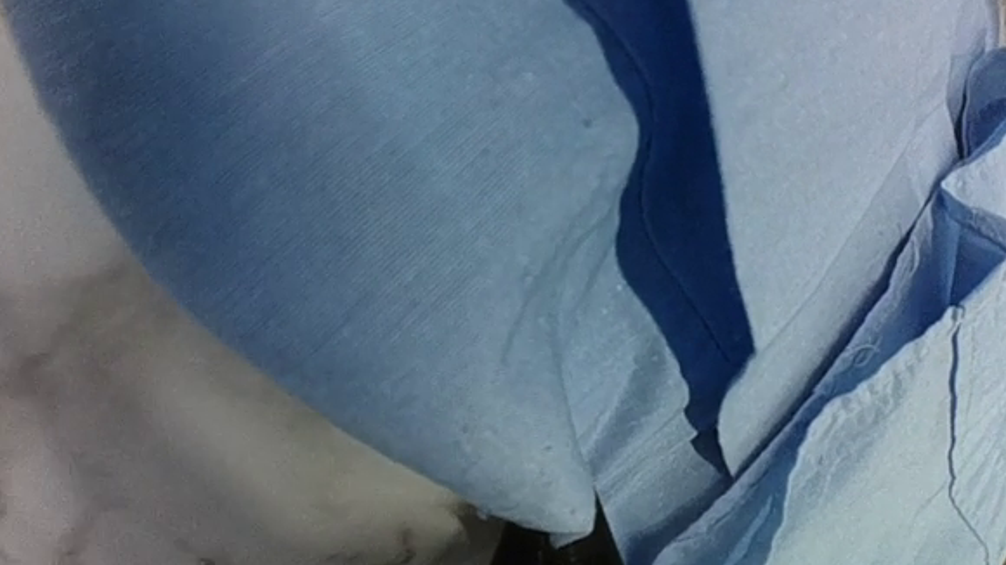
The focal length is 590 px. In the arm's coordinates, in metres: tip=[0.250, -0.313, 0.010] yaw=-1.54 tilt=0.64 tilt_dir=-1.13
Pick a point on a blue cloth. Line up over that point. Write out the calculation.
Blue cloth: pixel (524, 104)
Spot straight below the gripper: (542, 493)
Offset right in the image ≈ -0.002 m
Offset up in the image ≈ 0.068 m
Image right, in the arm's axes = (cos(yaw), sin(yaw)) = (cos(-1.54), sin(-1.54)) = (0.031, -1.000)
Image up, in the arm's axes = (-sin(yaw), cos(yaw)) = (1.000, 0.031)
Move = offset right × image right + offset up × image up = -0.002 × (0.031, -1.000) + 0.068 × (1.000, 0.031) = (0.068, 0.004) m
Goal = tip + move = (0.250, -0.313) + (0.068, 0.004) = (0.318, -0.309) m
Length of the move = √(0.068² + 0.004²) = 0.068 m
Lined up already (within 0.02 m)? 0.068 ≥ 0.02, so no
